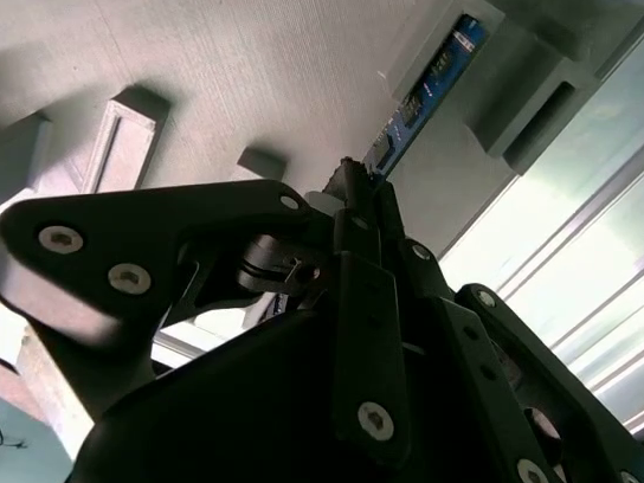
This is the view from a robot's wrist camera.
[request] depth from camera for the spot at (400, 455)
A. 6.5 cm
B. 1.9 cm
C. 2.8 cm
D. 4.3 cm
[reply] A
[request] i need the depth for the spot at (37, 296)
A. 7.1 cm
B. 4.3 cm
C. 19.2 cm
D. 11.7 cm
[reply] A
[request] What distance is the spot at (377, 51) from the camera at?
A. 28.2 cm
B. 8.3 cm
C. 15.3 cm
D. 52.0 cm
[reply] C
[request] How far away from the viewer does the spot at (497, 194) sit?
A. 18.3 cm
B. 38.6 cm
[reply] A
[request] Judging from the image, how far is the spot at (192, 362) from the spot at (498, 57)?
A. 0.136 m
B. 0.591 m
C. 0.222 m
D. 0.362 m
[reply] A
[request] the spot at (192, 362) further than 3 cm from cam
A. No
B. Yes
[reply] B
